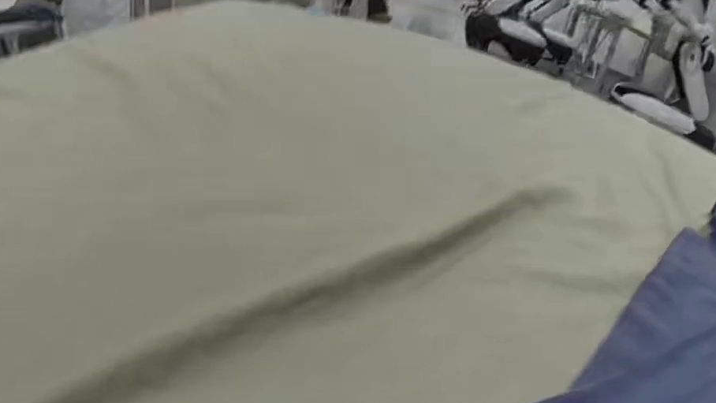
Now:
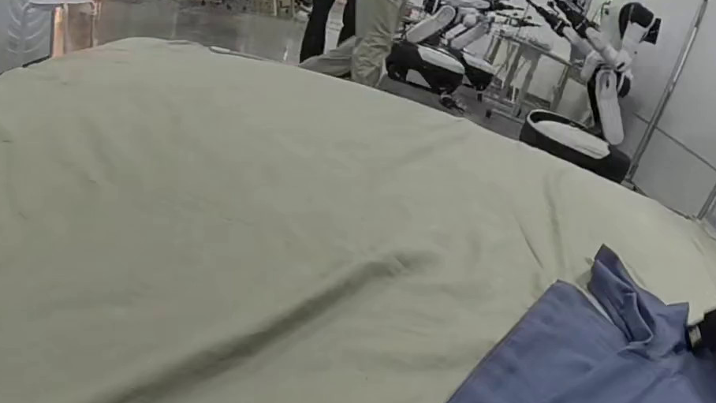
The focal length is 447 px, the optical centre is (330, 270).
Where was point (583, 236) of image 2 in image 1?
[697, 191]
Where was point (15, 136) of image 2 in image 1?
[126, 73]
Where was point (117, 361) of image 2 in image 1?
[280, 263]
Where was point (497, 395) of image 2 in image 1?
[658, 320]
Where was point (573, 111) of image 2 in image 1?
[657, 86]
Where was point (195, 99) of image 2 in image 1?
[304, 47]
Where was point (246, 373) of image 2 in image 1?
[421, 280]
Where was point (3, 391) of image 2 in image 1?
[147, 292]
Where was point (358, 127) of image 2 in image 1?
[468, 78]
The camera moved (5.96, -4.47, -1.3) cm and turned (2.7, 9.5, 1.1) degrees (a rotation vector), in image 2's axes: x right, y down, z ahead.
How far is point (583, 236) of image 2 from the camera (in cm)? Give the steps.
In image 1: (697, 191)
Lens distortion: too large to triangulate
Estimated depth ≈ 61.0 cm
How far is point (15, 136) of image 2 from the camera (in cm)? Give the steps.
In image 1: (126, 73)
Lens distortion: too large to triangulate
Estimated depth ≈ 42.9 cm
